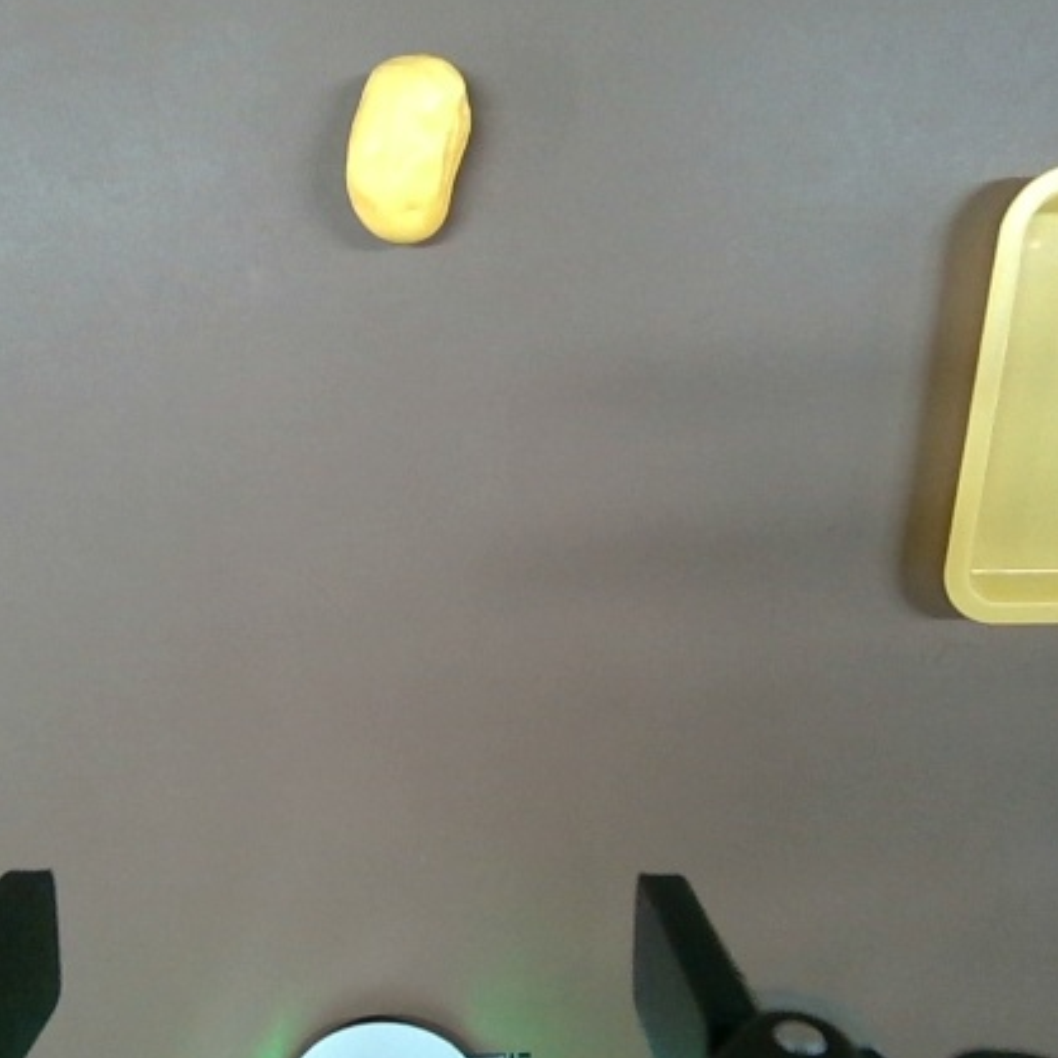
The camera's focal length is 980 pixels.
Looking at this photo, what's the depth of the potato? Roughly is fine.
roughly 49 cm

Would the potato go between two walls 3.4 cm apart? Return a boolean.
false

